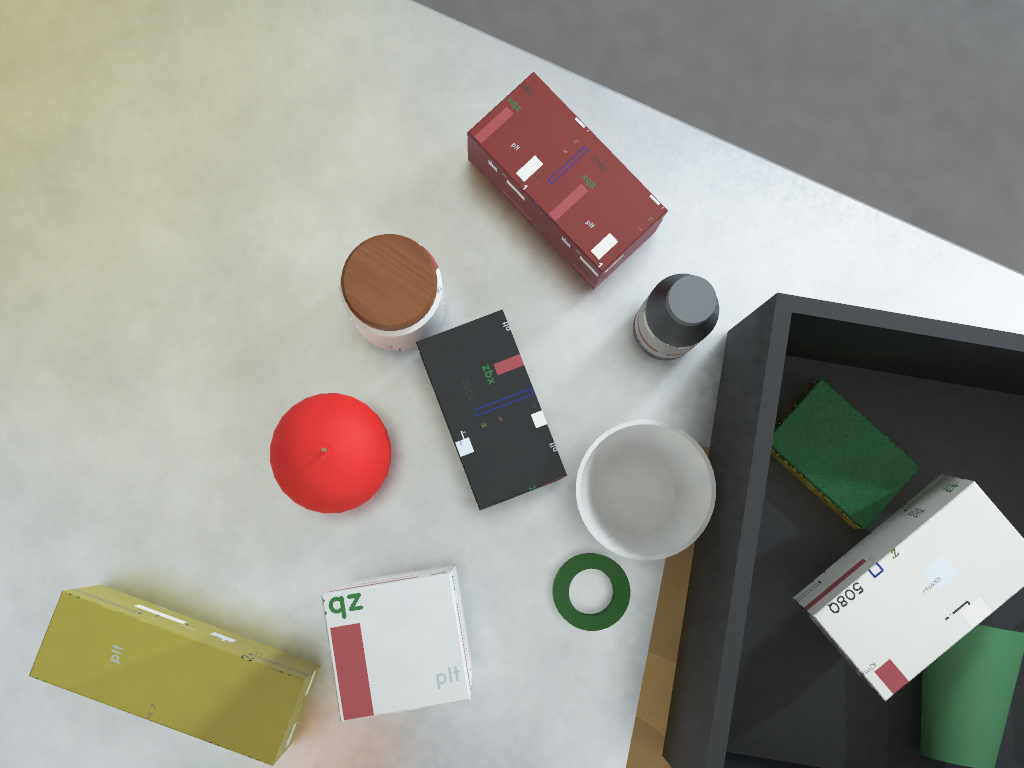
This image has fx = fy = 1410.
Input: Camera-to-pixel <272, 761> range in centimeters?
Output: 88.2 cm
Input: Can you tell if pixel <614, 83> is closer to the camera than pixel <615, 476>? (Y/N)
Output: N
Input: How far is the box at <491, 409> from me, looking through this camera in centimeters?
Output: 92.3 cm
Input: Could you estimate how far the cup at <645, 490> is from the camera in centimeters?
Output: 99.2 cm
